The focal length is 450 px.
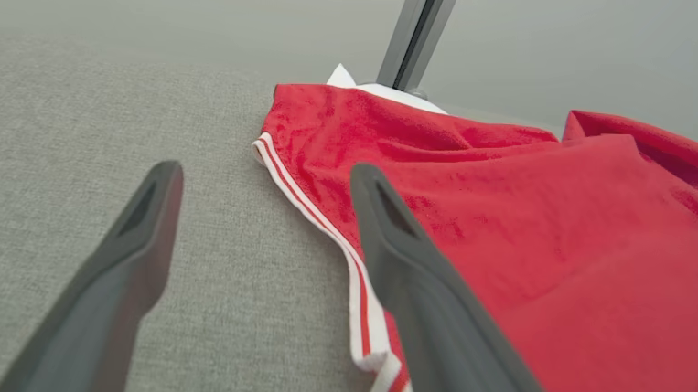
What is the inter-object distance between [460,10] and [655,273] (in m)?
0.532

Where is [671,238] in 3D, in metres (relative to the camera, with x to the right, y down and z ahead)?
(0.155, 0.020, 0.241)

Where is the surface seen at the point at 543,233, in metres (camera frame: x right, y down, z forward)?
(0.092, 0.017, 0.234)

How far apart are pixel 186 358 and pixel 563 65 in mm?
736

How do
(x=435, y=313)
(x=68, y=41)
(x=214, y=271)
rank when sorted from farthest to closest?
(x=68, y=41) → (x=214, y=271) → (x=435, y=313)

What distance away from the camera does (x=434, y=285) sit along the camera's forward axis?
0.249 feet

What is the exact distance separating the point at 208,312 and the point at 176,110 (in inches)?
5.99

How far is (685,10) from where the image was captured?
0.688 m

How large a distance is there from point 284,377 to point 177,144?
0.143m

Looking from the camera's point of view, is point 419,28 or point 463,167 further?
point 419,28

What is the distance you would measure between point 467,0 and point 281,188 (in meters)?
0.541

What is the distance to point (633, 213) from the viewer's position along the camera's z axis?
25.3cm

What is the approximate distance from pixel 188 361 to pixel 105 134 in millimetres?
145

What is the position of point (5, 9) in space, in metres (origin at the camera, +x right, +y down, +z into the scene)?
(-0.484, -0.262, 0.542)

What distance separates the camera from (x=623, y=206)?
255 millimetres

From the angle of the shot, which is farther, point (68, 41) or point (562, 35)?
point (562, 35)

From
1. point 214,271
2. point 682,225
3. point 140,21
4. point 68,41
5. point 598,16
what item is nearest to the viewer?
point 214,271

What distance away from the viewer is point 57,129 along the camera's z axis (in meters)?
0.229

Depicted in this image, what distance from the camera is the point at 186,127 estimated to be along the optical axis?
0.855 feet

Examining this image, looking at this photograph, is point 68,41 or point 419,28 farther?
point 419,28

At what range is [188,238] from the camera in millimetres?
196

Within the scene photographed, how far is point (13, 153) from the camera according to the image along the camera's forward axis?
206mm

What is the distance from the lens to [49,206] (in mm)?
188
